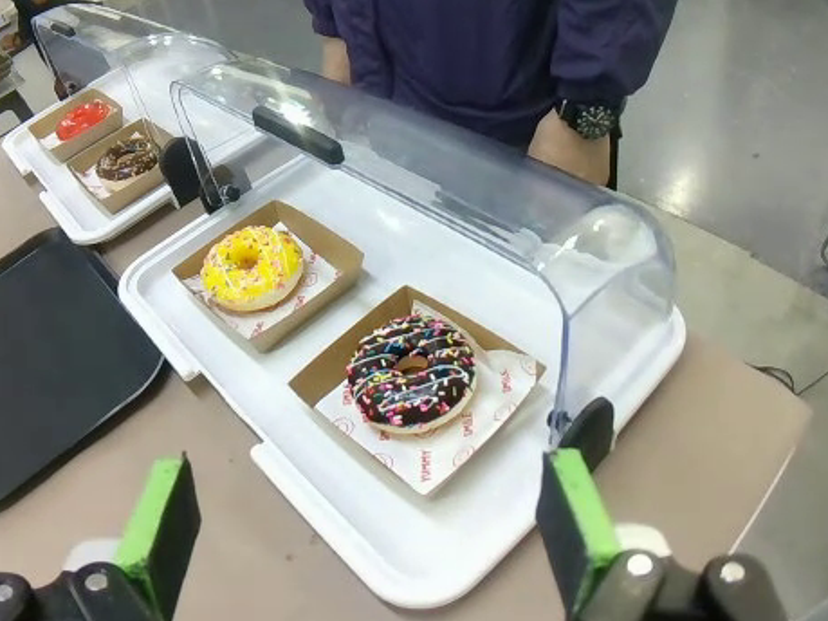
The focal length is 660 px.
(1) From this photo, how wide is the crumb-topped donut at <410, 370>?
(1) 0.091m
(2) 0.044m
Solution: 1
